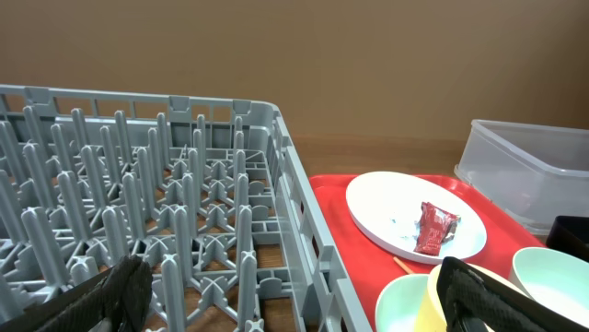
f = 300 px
Must the jaws be moved left so they line up with the chopstick at pixel <403, 266>?
no
Relative to my gripper, is the plate at pixel <385, 194> on the left or the right?
right
Is the fingertip distance to the bowl at pixel <548, 273> shorter than 17 cm?
no
